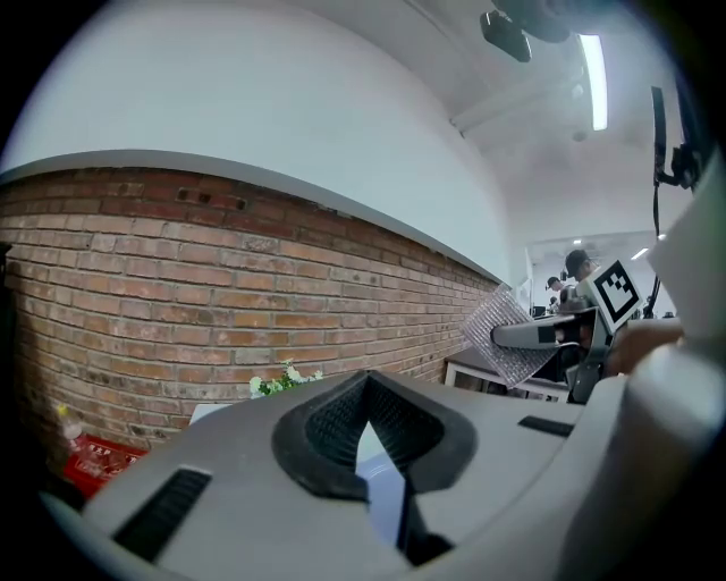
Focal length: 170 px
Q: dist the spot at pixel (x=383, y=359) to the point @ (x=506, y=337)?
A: About 636 mm.
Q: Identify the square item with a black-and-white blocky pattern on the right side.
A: It is a printed fiducial marker, similar to an AprilTag or ArUco tag.
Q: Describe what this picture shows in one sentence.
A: A fisheye view over a grey gripper with black ridged fingers shows a room with a brick and white wall, some white flowers, a red container at the left, and people and another device with a black-and-white marker at the right.
